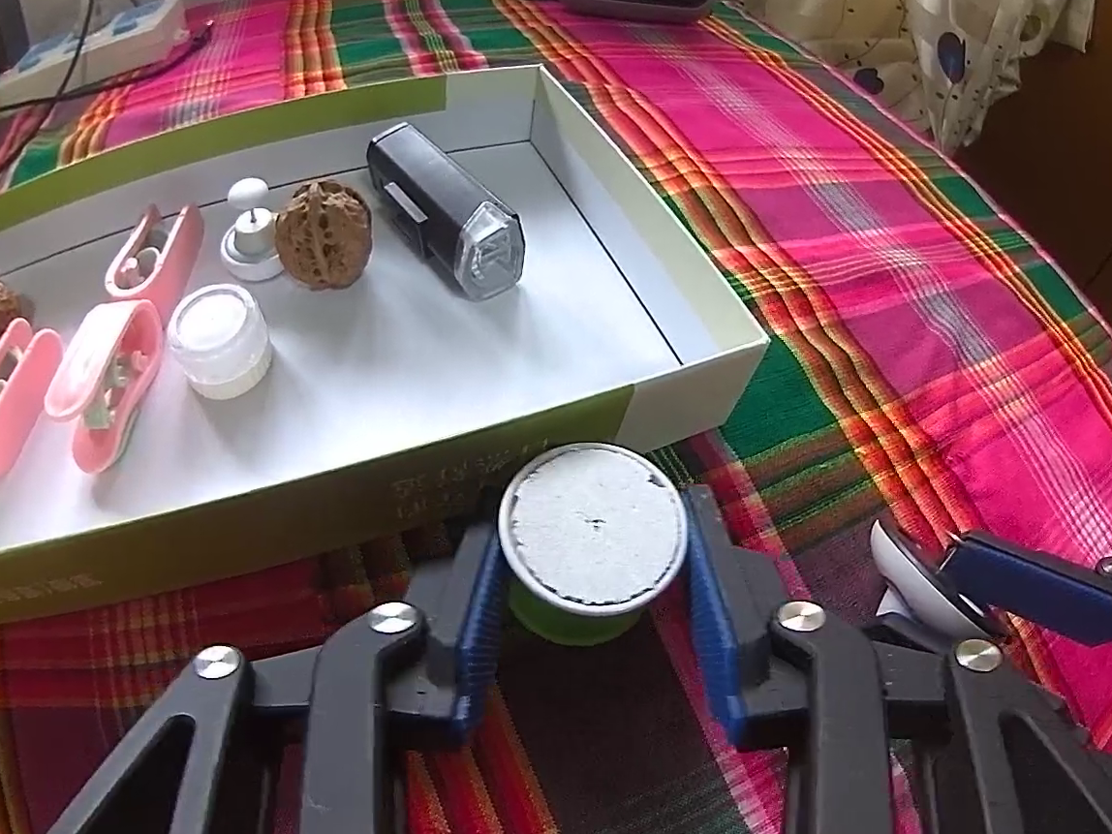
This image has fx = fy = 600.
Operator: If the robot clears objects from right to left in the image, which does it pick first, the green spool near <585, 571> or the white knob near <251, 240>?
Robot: the green spool
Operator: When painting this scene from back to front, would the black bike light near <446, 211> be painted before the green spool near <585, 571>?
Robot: yes
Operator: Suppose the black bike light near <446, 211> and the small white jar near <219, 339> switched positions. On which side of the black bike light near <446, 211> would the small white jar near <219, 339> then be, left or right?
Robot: right
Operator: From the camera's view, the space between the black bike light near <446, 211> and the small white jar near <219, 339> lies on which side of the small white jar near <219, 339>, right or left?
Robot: right
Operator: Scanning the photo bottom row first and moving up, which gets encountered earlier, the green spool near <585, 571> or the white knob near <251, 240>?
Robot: the green spool
